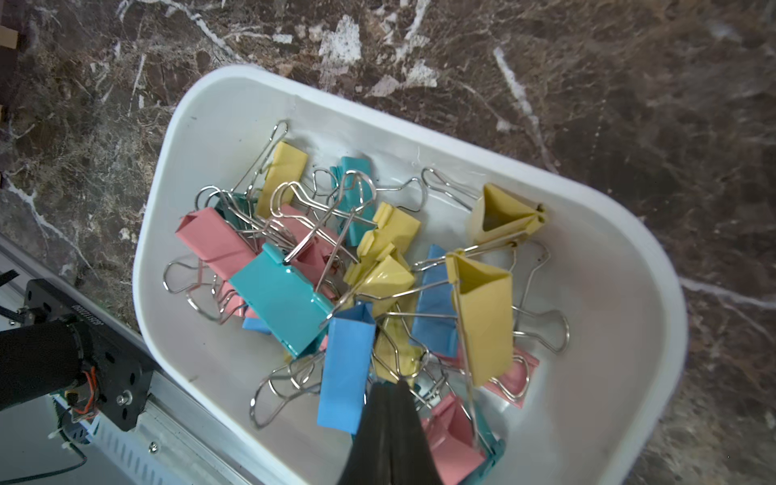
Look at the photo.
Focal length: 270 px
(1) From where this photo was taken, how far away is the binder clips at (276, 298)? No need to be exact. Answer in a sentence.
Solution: The binder clips at (276, 298) appear at a camera distance of 13 cm.
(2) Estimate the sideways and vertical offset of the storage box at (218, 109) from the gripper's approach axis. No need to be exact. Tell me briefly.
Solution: Shift 10 cm left and 8 cm up.
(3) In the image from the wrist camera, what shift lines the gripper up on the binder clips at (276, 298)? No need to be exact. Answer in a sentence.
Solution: Before approaching the binder clips at (276, 298), the arm must first move 5 cm left and 1 cm up.
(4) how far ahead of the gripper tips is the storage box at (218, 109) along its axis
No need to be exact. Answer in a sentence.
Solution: The approach depth from the fingertips to the storage box at (218, 109) is about 11 cm.
